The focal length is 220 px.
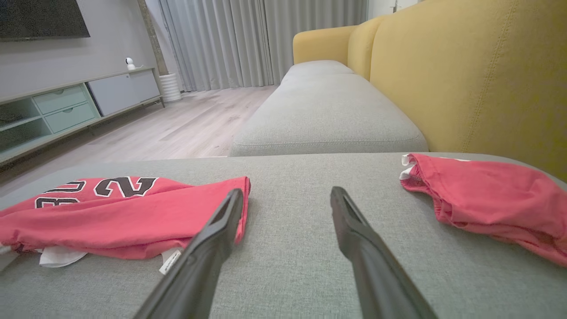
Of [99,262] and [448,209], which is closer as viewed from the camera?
[448,209]

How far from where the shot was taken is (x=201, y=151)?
1.458 m

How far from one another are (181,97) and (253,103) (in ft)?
5.207

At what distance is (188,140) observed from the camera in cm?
167.0

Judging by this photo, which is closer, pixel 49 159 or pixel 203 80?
pixel 49 159

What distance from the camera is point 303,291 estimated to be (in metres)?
0.185

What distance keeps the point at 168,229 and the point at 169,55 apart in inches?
163.02

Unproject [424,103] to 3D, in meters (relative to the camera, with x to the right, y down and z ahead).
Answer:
(0.418, -0.219, 0.639)

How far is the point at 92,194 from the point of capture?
11.25 inches

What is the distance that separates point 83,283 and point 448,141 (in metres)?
0.720

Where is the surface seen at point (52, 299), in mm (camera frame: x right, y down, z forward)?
(-227, 120, 200)

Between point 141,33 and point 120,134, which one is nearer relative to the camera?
point 120,134

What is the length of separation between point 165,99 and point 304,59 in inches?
77.57

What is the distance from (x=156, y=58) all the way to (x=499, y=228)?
3.755m

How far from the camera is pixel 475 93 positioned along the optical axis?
447 mm

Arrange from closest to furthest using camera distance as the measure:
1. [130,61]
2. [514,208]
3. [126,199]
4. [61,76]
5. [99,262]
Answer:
[514,208]
[99,262]
[126,199]
[61,76]
[130,61]

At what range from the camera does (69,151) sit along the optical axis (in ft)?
5.791

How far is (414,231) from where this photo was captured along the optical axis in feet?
0.744

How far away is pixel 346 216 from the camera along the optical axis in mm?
86

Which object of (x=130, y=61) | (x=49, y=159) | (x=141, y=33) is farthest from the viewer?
(x=141, y=33)

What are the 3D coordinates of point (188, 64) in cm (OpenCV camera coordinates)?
(-158.1, -188.4, 360.8)

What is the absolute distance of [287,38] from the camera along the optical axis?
3212mm

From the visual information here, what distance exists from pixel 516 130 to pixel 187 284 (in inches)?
25.78
